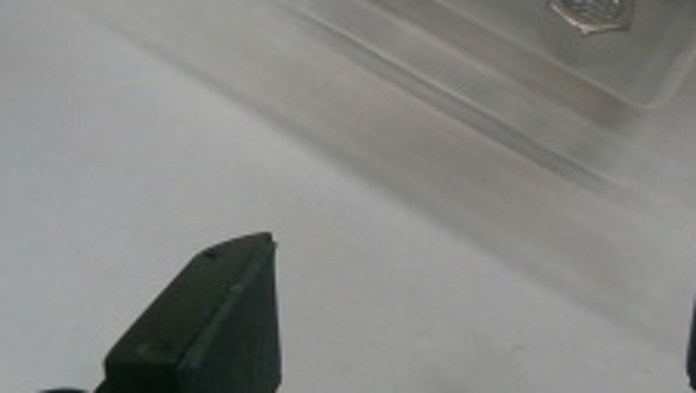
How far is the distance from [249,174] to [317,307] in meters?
0.042

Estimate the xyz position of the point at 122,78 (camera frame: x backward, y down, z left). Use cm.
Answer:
(-19.5, -3.2, 6.1)

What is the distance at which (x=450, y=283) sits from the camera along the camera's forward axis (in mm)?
155

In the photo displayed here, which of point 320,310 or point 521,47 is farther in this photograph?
point 521,47

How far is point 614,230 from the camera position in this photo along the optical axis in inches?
6.46

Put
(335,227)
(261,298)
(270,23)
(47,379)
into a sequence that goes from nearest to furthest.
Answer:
(261,298) < (47,379) < (335,227) < (270,23)

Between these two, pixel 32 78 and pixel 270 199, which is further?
pixel 32 78

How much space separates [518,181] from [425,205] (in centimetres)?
2.6

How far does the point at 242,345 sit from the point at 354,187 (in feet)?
0.305

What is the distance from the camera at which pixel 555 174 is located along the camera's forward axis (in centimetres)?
17.4

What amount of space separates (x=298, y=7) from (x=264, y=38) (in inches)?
0.66

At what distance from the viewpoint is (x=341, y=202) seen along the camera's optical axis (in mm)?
170

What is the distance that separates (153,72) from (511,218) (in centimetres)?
10.7

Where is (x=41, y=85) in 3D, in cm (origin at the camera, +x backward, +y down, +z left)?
(-19.4, -3.0, 8.2)

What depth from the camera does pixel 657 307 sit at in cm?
15.1

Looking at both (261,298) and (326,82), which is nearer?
(261,298)

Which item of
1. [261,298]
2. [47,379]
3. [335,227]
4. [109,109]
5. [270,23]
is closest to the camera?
[261,298]

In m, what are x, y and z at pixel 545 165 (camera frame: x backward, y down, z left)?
(-0.176, -0.008, -0.053)

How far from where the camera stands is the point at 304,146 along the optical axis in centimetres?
18.0

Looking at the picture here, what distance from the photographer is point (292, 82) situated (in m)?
0.195

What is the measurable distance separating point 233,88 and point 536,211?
89 mm

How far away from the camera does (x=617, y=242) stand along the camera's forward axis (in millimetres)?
162

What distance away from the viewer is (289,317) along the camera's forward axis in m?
0.151
